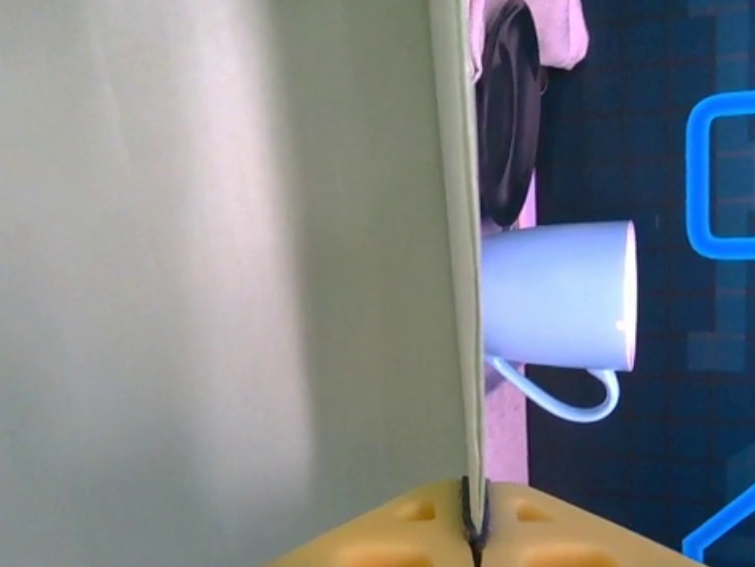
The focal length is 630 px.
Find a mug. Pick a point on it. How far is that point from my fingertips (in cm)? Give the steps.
Where the fingertips would meet: at (479, 515), depth ≈ 9.3 cm
Mug: at (557, 283), depth ≈ 32.5 cm
Ahead = object depth - fingertip depth = 32.5 - 9.3 = 23.2 cm
Right of the fingertips ≈ 4.4 cm
Down from the fingertips ≈ -3.4 cm
Straight-line distance = sqrt(ahead^2 + right^2 + down^2) = sqrt(23.2^2 + 4.4^2 + (-3.4)^2) = 23.9 cm
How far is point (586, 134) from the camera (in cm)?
53.3
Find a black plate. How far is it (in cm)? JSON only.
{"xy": [508, 91], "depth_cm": 43.2}
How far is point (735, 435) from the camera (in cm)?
53.0
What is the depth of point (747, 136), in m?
0.49
